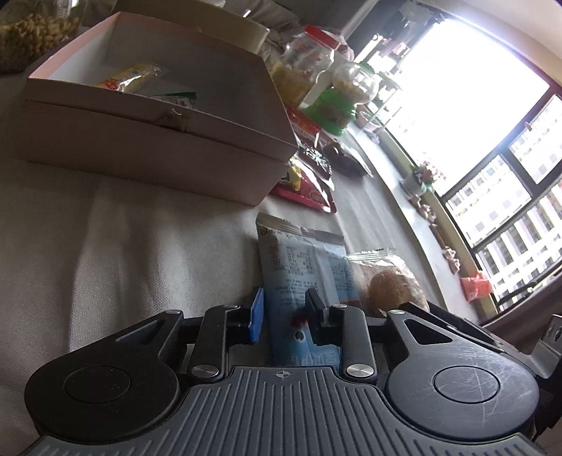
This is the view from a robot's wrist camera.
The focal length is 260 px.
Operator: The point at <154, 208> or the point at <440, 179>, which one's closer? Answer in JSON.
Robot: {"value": "point at <154, 208>"}
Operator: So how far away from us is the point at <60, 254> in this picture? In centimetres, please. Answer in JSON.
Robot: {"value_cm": 10.4}
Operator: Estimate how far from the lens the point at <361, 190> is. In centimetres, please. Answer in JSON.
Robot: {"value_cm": 36.7}
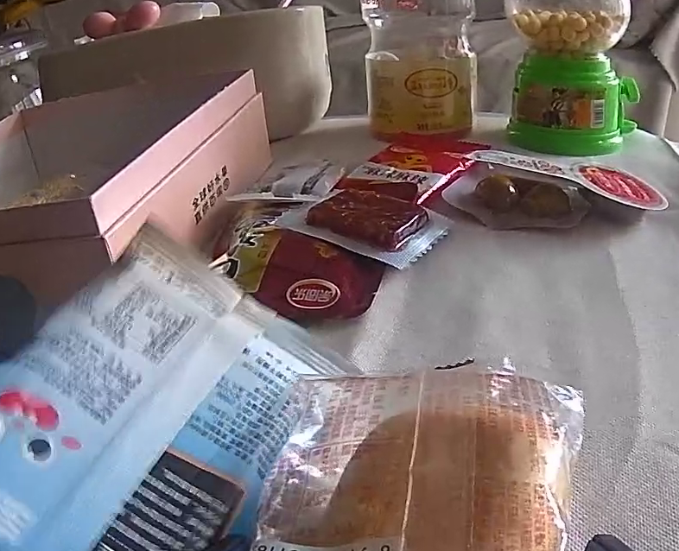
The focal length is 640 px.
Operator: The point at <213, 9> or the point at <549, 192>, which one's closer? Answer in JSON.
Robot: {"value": "point at <549, 192>"}
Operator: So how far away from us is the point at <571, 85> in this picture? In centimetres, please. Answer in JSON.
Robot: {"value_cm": 40.3}
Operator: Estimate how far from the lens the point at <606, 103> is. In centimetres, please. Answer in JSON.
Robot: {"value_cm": 40.5}
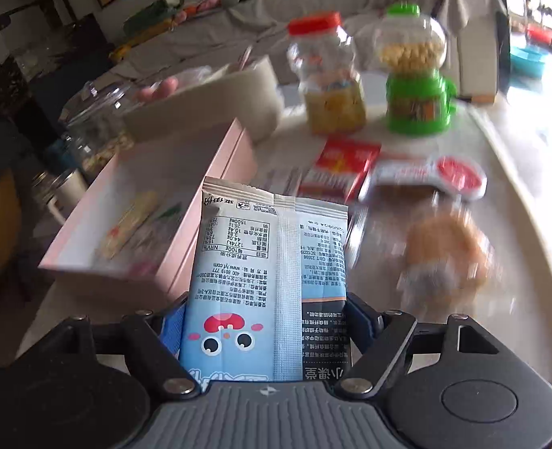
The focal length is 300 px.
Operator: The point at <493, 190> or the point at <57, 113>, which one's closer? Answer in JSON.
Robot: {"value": "point at <493, 190>"}
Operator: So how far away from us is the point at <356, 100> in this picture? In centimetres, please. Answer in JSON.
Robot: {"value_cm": 32.7}
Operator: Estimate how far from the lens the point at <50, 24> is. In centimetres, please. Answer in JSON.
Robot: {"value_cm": 179.3}
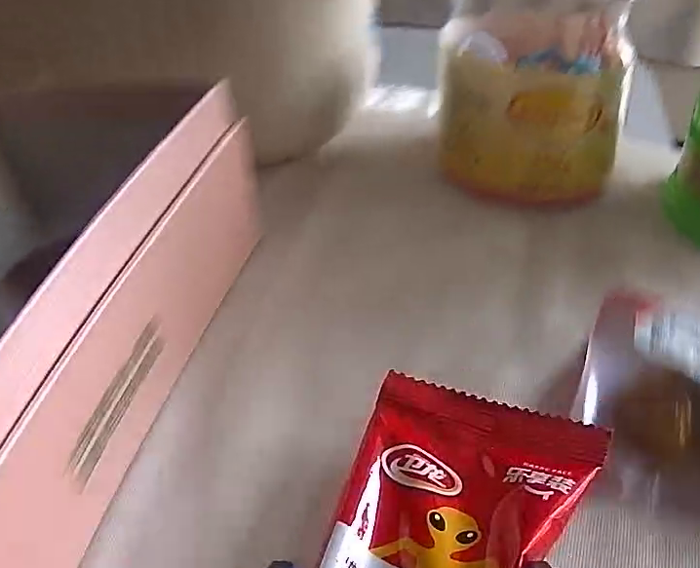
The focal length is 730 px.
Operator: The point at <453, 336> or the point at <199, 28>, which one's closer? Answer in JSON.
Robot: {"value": "point at <453, 336>"}
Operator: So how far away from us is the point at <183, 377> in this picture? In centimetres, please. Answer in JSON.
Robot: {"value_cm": 22.5}
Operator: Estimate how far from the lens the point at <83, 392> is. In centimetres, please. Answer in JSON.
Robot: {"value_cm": 16.8}
